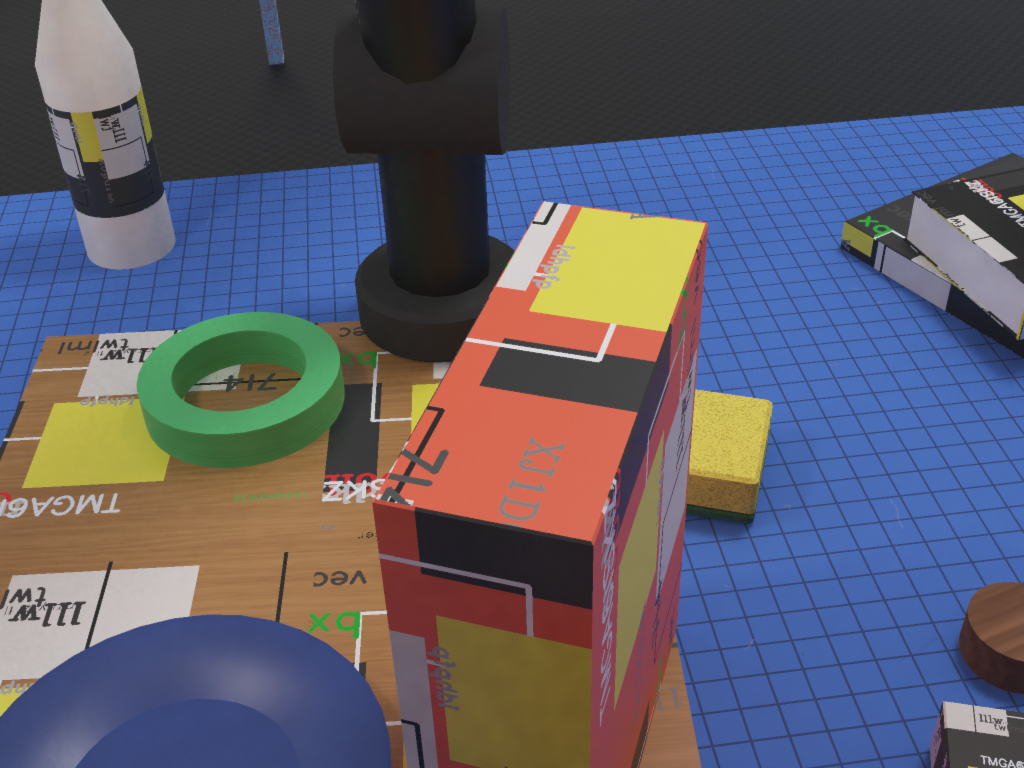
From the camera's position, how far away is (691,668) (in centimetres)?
57.0

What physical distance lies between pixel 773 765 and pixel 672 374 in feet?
0.661

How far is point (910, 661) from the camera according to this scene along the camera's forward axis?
1.869ft

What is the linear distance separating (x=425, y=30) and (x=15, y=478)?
1.067 ft

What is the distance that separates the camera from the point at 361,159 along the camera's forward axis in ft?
9.586

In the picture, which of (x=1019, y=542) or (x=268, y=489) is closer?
(x=1019, y=542)

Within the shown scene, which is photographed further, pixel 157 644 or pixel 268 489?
pixel 268 489

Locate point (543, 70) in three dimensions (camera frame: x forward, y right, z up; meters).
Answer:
(3.282, 0.082, 0.817)

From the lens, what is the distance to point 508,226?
88.1 centimetres

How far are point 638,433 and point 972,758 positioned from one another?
22.8 centimetres

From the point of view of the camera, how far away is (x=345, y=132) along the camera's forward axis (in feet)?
2.220

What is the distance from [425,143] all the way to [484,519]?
38.6cm

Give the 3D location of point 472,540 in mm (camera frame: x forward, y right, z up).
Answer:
(340, -11, -42)

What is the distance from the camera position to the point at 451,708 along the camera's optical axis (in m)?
0.389

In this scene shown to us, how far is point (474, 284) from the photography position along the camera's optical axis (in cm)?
75.2

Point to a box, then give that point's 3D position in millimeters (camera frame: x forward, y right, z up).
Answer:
(549, 503), at (339, 10, -32)

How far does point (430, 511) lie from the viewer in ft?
1.110

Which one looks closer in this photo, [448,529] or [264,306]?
[448,529]
